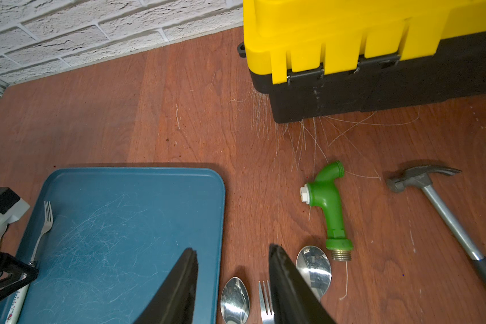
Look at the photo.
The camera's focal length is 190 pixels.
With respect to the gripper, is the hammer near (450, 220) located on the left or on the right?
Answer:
Right!
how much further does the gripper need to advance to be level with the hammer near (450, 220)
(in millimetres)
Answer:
Approx. 85 millimeters.
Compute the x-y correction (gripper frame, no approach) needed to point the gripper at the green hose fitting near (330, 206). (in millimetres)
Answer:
The gripper should go 107 millimeters to the right and 63 millimeters down.
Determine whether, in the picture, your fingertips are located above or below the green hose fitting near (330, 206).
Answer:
In the picture, the fingertips are below the green hose fitting near (330, 206).
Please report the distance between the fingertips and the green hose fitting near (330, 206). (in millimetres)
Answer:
163 millimeters, roughly.
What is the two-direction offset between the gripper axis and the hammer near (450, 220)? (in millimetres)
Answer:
The sideways and vertical offset from the gripper's axis to the hammer near (450, 220) is 219 millimeters to the right and 60 millimeters down.
